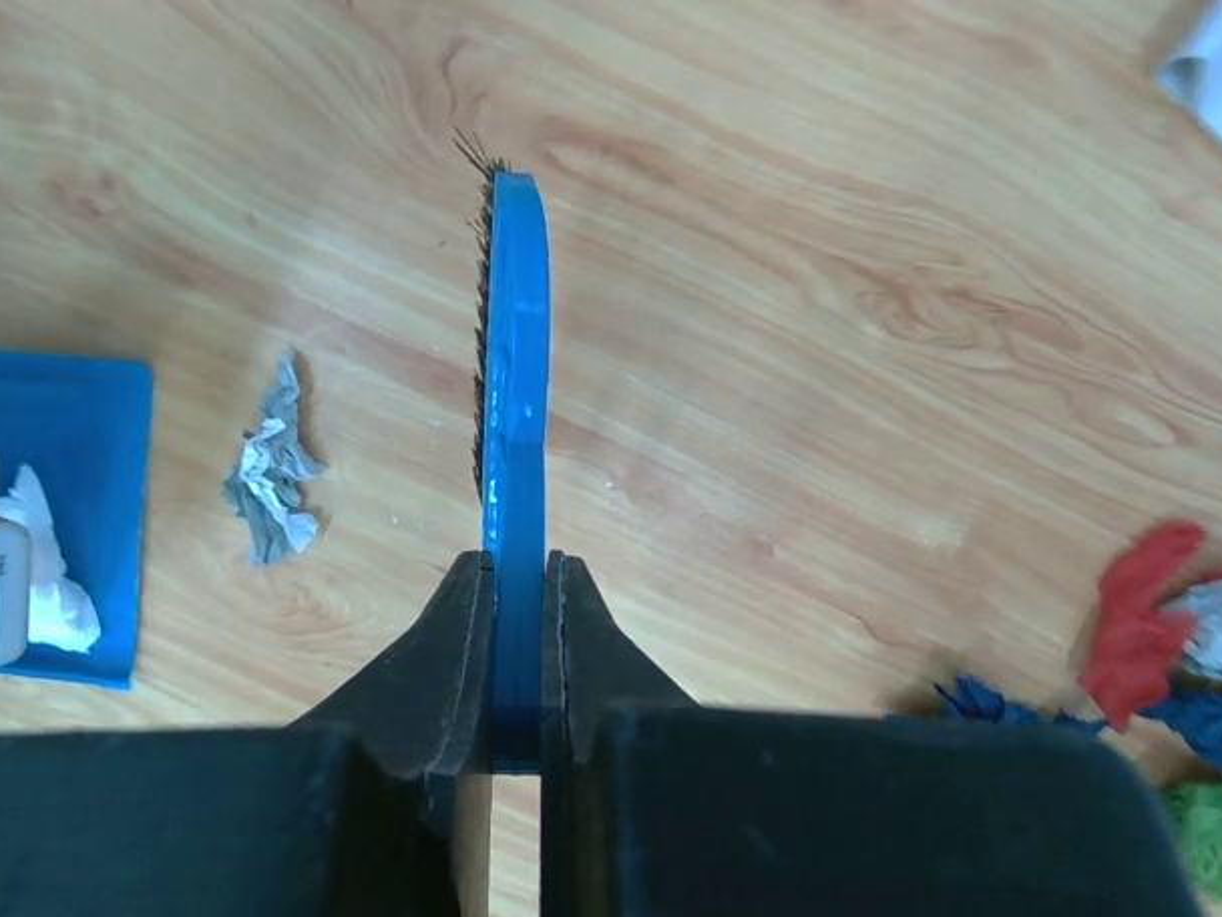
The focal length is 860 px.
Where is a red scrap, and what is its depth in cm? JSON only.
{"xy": [1138, 614], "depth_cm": 31.7}
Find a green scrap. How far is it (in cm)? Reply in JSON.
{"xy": [1218, 829], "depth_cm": 31.5}
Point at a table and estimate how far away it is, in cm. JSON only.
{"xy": [877, 242], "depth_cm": 30.5}
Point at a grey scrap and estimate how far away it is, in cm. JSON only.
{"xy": [274, 479], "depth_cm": 32.7}
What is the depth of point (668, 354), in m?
0.32
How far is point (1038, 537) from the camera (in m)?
0.32
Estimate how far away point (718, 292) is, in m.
0.31
